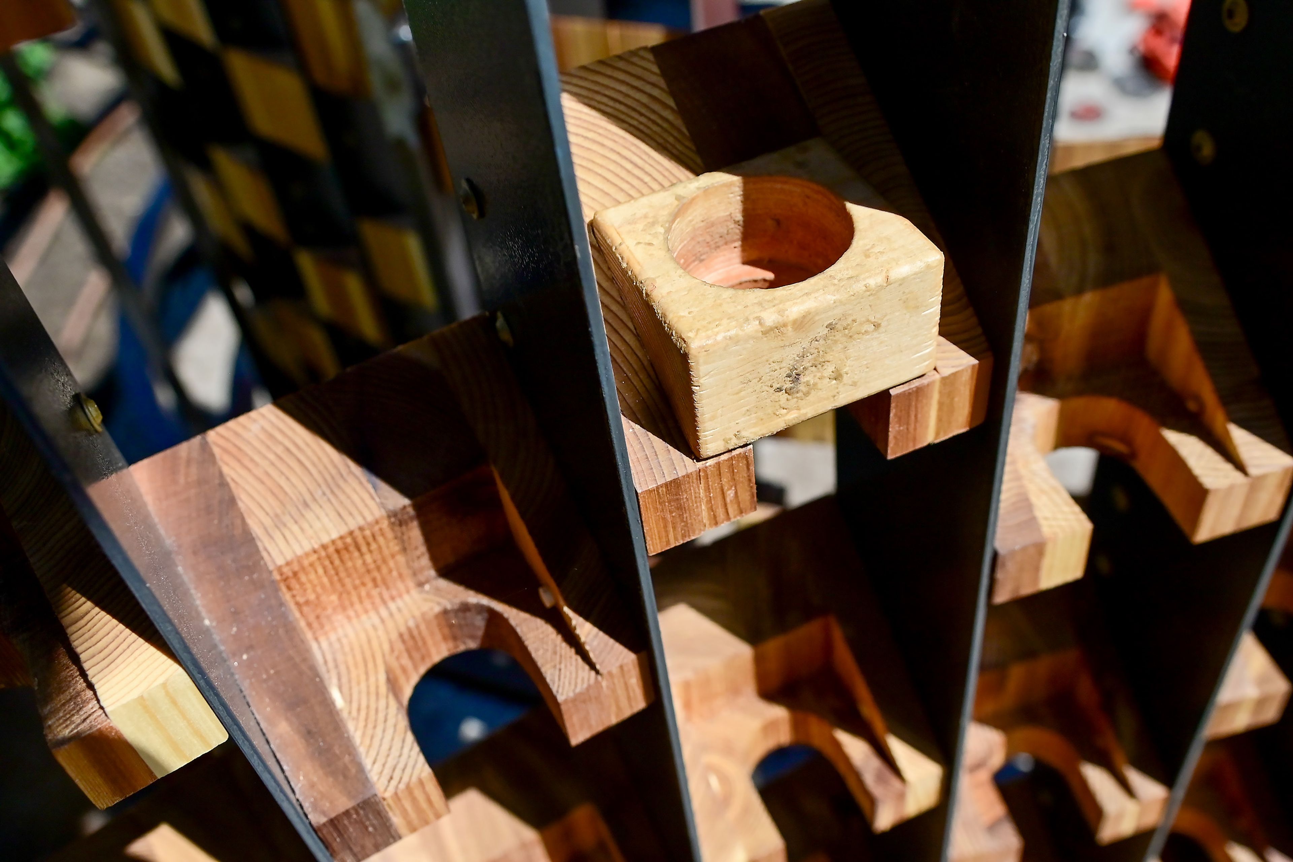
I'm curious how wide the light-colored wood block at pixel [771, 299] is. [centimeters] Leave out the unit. 9.7
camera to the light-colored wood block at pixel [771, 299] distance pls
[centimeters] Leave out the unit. 48.2
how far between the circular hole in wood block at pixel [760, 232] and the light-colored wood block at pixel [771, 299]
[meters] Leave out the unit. 0.067
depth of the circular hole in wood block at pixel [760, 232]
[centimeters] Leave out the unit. 54.3
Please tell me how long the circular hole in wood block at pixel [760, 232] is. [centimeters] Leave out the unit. 6.0
